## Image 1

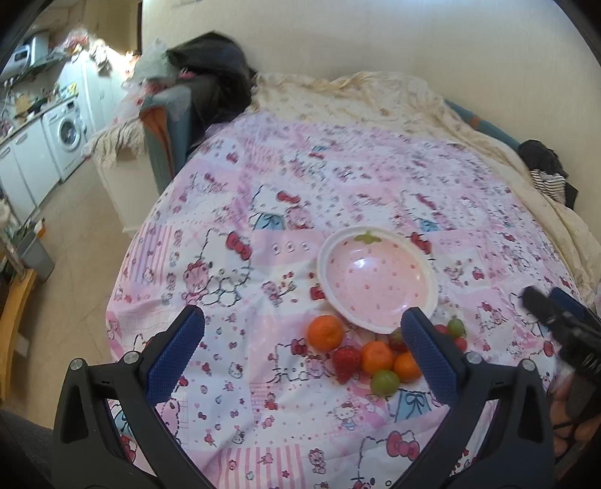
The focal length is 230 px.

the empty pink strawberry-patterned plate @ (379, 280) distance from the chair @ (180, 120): 52.9 cm
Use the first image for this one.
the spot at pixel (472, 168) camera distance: 70.7 cm
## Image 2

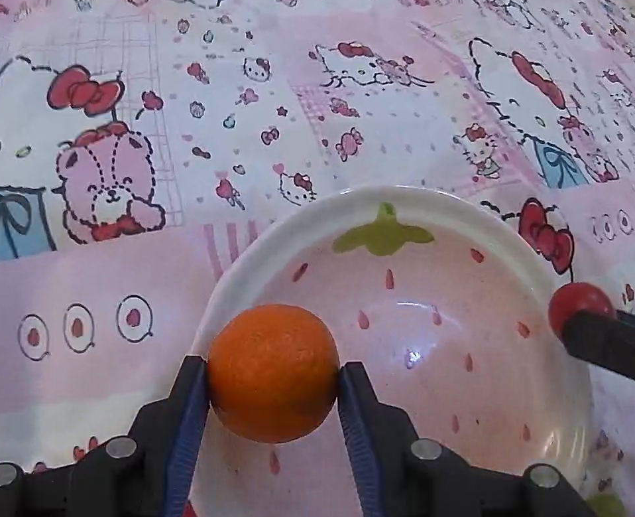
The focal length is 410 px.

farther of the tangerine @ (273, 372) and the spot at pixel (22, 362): the spot at pixel (22, 362)
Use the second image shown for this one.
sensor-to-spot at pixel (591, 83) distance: 31.3 cm
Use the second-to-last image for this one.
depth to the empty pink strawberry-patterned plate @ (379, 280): 35.0 cm
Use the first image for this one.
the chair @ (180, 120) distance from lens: 42.1 cm
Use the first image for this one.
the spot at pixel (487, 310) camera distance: 28.7 cm
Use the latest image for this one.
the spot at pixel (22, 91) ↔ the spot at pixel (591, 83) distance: 46.4 cm
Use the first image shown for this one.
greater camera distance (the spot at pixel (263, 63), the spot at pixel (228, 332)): the spot at pixel (263, 63)
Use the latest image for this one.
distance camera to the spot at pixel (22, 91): 16.2 cm
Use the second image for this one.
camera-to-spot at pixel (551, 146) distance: 24.8 cm
